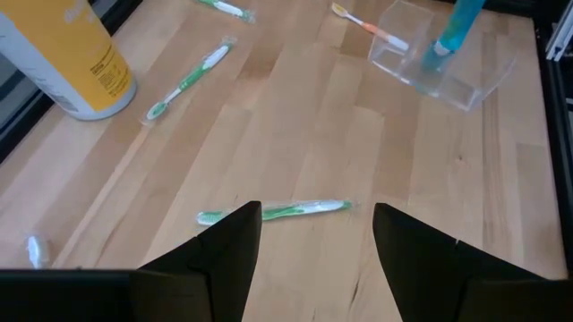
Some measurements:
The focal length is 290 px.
Query: How far the fingers are from the green toothbrush near [158, 110] in mm? Reply in plain English.
Result: approx 376 mm
